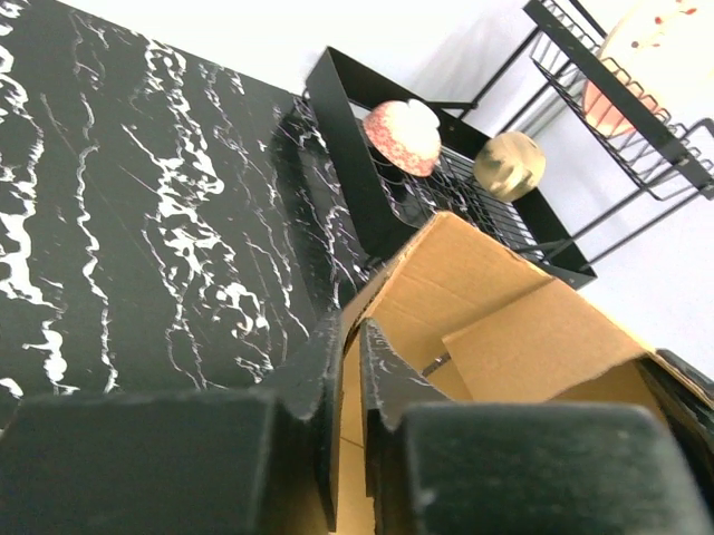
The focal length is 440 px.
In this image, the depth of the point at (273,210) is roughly 40 cm.
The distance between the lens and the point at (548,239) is 69 cm.
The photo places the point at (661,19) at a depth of 45 cm.
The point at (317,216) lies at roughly 43 cm from the camera.
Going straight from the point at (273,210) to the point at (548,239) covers 48 cm.
